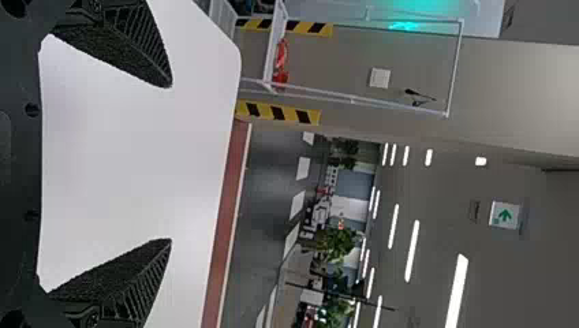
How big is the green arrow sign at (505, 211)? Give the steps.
Physical span ~ 22.9 cm
Edge pixels: (503, 227), (507, 202)
Apparent span = sqrt((507 - 503)**2 + (227 - 202)**2) = 25 px
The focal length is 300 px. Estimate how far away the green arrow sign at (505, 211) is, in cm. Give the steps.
Depth = focal length * physical span / apparent span = 300 * 22.9 / 25 = 274.8 cm
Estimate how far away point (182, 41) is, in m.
0.381
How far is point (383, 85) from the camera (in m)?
2.012
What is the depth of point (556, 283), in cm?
223.2
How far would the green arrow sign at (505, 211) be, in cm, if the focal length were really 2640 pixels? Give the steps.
Depth = focal length * physical span / apparent span = 2640 * 22.9 / 25 = 2418.2 cm
